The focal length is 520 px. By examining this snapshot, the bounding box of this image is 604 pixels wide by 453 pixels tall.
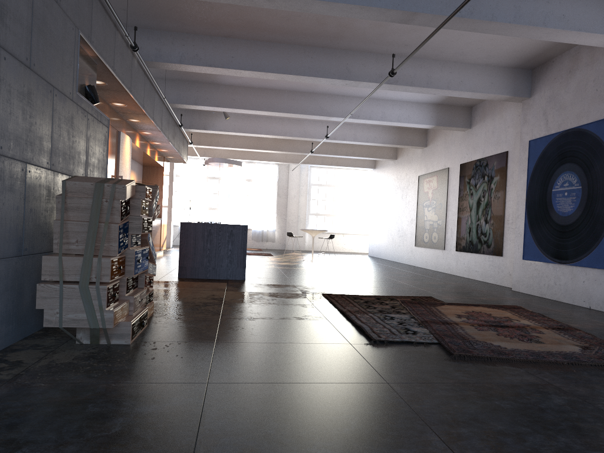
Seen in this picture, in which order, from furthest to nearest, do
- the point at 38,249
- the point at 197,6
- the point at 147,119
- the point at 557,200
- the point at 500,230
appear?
the point at 500,230 → the point at 147,119 → the point at 557,200 → the point at 197,6 → the point at 38,249

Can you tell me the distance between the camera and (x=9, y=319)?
3.72m

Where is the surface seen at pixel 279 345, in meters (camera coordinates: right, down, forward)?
(-0.35, 0.86, 4.17)

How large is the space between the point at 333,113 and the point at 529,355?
336 inches

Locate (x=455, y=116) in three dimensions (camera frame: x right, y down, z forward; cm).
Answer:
(305, -282, 1212)

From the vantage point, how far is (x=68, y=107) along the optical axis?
4.75 m

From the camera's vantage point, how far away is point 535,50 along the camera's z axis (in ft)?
27.4

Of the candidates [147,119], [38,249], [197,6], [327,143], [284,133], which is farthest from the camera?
[327,143]

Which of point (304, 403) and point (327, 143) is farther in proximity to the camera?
point (327, 143)

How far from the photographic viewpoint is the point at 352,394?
299cm

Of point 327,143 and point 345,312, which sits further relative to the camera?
point 327,143

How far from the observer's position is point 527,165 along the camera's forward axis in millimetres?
9318

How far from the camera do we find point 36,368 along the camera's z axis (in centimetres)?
320

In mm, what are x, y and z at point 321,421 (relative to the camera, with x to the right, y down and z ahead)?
(-14, 897, 2554)

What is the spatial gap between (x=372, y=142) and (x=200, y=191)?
10.1 metres

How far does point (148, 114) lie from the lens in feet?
28.7

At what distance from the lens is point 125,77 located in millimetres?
6961

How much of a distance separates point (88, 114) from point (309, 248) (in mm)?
18109

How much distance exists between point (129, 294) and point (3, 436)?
7.22 feet

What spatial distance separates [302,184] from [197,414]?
20.7 m

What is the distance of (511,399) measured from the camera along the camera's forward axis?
10.0 ft

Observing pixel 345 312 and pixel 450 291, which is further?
pixel 450 291

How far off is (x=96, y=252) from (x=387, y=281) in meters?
6.87
